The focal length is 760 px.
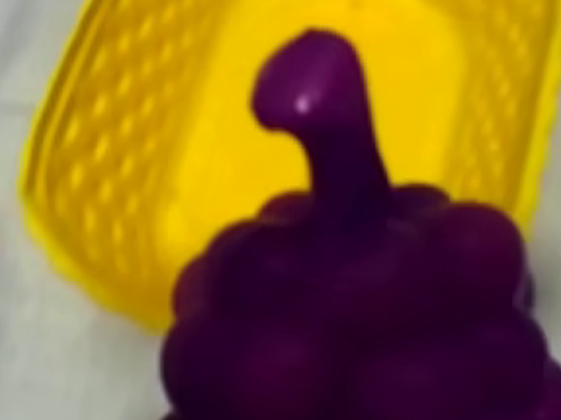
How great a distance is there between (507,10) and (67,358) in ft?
0.854

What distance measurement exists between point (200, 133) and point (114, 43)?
0.080m

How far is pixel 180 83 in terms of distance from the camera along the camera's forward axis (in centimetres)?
35.7

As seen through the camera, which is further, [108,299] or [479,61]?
[479,61]

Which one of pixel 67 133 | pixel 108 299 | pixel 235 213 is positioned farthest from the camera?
pixel 235 213

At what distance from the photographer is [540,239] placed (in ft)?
1.131

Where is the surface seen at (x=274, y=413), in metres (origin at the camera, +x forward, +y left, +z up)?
(0.098, 0.001, -0.027)

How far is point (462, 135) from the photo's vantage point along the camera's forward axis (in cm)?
35.6

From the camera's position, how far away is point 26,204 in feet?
0.830

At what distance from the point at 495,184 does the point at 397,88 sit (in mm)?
95

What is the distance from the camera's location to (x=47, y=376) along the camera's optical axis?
0.343 meters

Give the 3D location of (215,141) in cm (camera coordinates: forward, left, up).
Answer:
(36.8, 3.1, 3.3)

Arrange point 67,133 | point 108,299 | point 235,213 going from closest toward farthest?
point 108,299
point 67,133
point 235,213

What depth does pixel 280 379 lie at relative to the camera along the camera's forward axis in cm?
9.8

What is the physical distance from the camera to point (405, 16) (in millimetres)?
380

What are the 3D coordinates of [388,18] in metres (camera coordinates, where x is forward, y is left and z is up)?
(0.380, -0.053, 0.099)

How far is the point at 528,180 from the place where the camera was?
0.244 m

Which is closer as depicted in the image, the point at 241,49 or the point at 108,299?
the point at 108,299

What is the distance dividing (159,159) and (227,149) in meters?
0.035

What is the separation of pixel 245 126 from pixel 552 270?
0.162 m

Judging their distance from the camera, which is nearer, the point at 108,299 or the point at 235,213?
the point at 108,299

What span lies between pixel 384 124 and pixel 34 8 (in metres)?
0.205

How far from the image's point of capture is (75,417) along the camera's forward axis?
33.7cm
